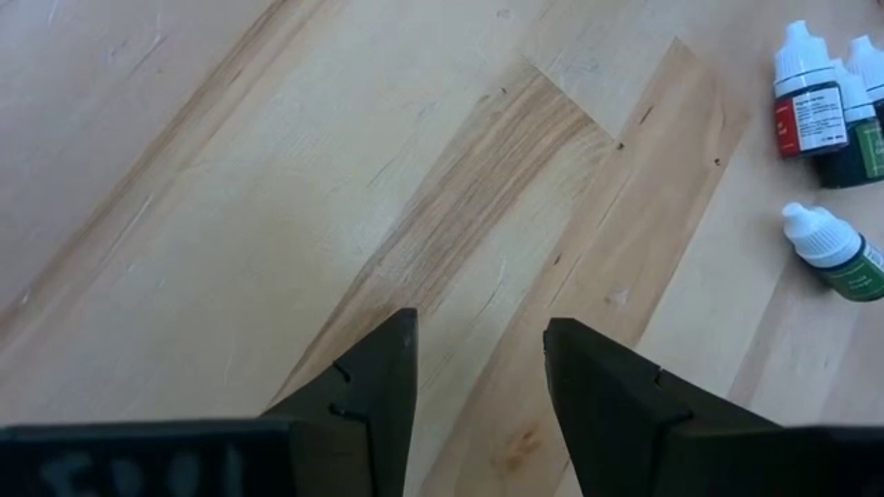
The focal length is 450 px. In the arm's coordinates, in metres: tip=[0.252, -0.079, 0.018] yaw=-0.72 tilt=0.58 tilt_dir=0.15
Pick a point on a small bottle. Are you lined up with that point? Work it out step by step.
Small bottle: pixel (833, 247)
Where the gripper would land: (460, 326)
Offset right in the picture ≈ 0.132 m
Offset up in the picture ≈ 0.024 m
Picture right, in the arm's axes = (cos(yaw), sin(yaw)) = (cos(-0.72), sin(-0.72)) = (0.752, -0.659)
Picture up, in the arm's axes = (-sin(yaw), cos(yaw)) = (0.659, 0.752)
Move = offset right × picture right + offset up × picture up = 0.132 × (0.752, -0.659) + 0.024 × (0.659, 0.752) = (0.115, -0.069) m
Goal = tip + move = (0.252, -0.079) + (0.115, -0.069) = (0.367, -0.148) m
Length of the move = √(0.115² + (-0.069)²) = 0.134 m
Lined up (within 0.02 m)? 0.134 ≥ 0.02, so no
